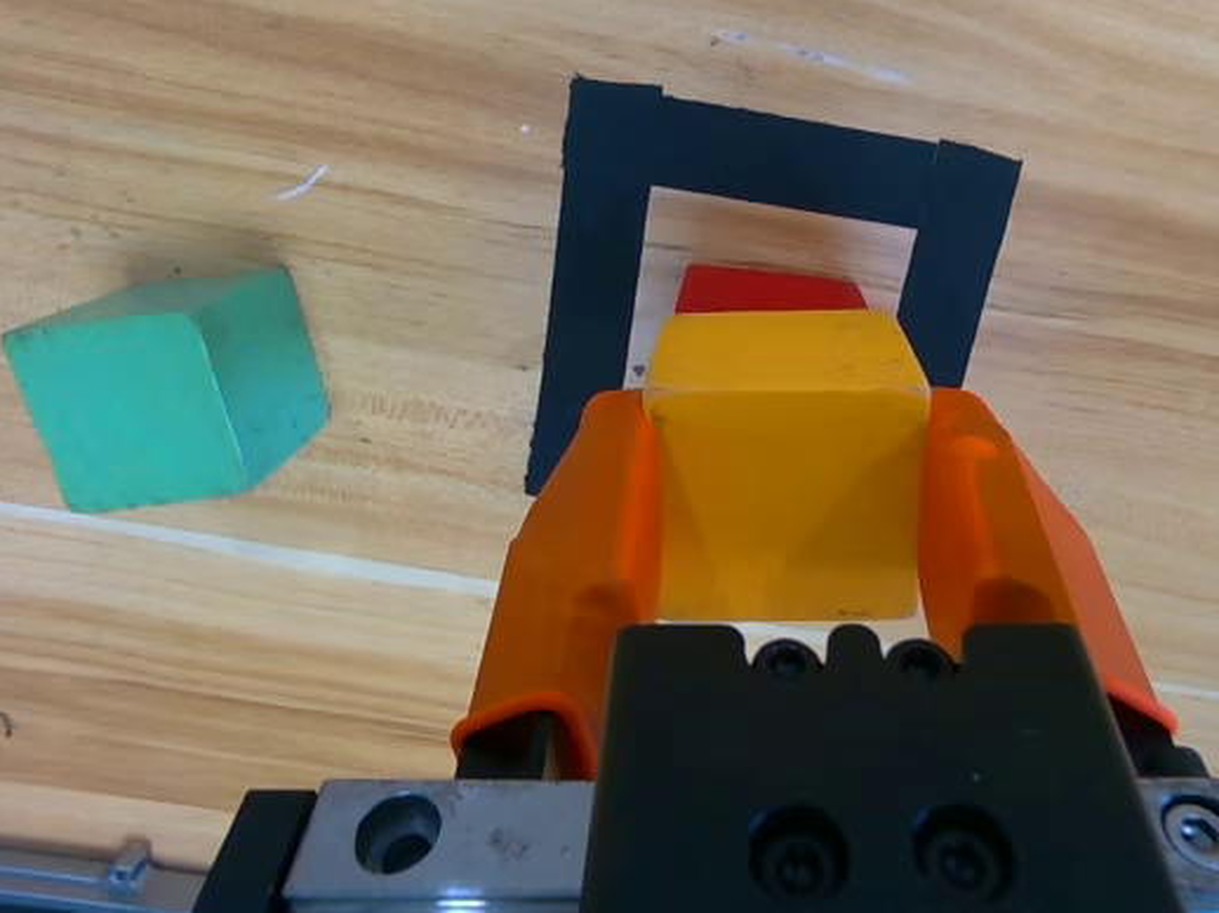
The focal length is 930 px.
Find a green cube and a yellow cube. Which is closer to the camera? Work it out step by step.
Green cube: at (170, 389), depth ~ 18.3 cm
Yellow cube: at (787, 412), depth ~ 13.2 cm
Comparison: 13.2 < 18.3
Closer to the camera: yellow cube
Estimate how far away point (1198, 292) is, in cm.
21.9
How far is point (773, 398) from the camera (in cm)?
13.1
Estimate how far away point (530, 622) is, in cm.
9.9
